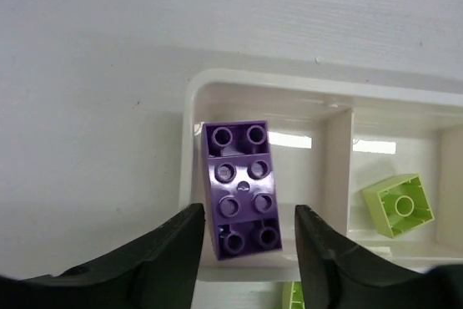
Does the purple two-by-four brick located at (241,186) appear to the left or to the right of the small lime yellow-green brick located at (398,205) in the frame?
left
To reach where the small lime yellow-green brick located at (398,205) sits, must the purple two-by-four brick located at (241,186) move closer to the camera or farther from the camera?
farther
